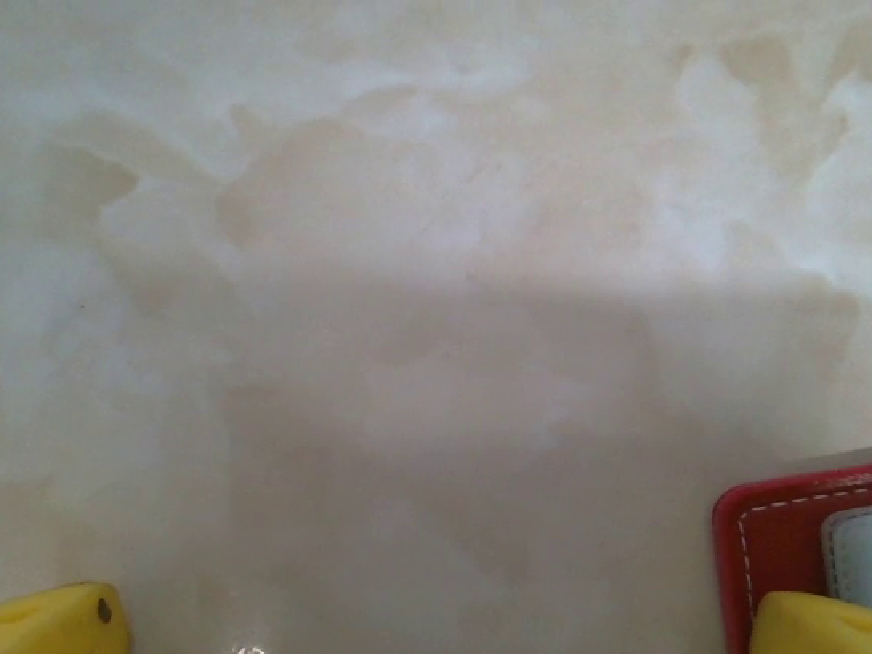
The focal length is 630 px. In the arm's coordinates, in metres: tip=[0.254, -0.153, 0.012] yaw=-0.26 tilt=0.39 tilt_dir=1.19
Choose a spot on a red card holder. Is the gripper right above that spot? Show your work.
Red card holder: at (767, 521)
Spot straight below the gripper: (438, 613)
Offset right in the image ≈ 0.049 m
Offset up in the image ≈ 0.014 m
Image right, in the arm's axes = (cos(yaw), sin(yaw)) = (cos(-0.26), sin(-0.26)) = (0.966, -0.257)
Image up, in the arm's axes = (-sin(yaw), cos(yaw)) = (0.257, 0.966)
Move = offset right * image right + offset up * image up = 0.049 * (0.966, -0.257) + 0.014 * (0.257, 0.966) = (0.051, 0.001) m
Target = tip + move = (0.254, -0.153) + (0.051, 0.001) = (0.305, -0.152) m
Distance to move = sqrt(0.051^2 + 0.001^2) = 0.051 m
Lined up (within 0.02 m)? 0.051 >= 0.02, so no
